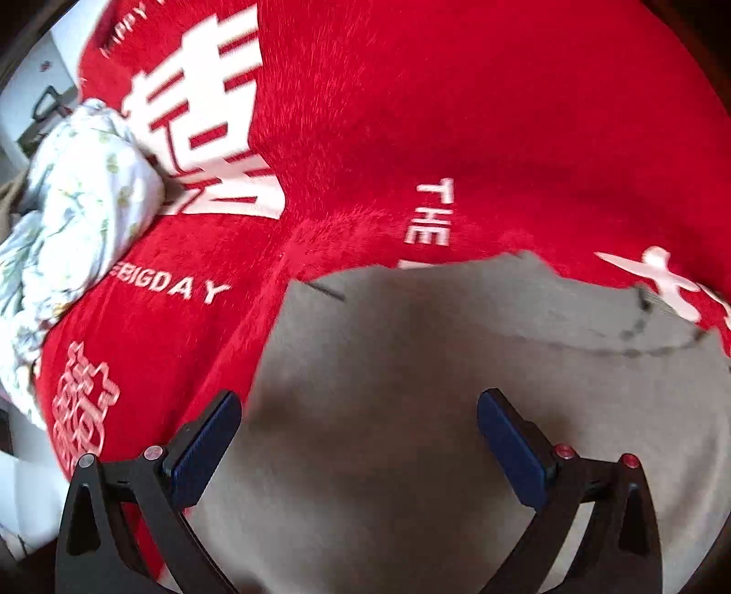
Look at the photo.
Can you tell me whether pixel (489, 163) or pixel (196, 437) is closer to the camera?
A. pixel (196, 437)
B. pixel (489, 163)
Answer: A.
how far away is pixel (190, 448) from the camera in this shot
A. 22 centimeters
B. 12 centimeters
C. 39 centimeters
D. 7 centimeters
Answer: D.
So how far away from us is pixel (281, 263) in this picture?
A. 7 centimeters
B. 14 centimeters
C. 26 centimeters
D. 50 centimeters
Answer: C.
Now determine: pixel (295, 188) or pixel (462, 414), which is farther from the camera?
A. pixel (462, 414)
B. pixel (295, 188)
Answer: B.
Is pixel (139, 211) more distant from the camera than 20 centimeters?
A. No
B. Yes
Answer: B.
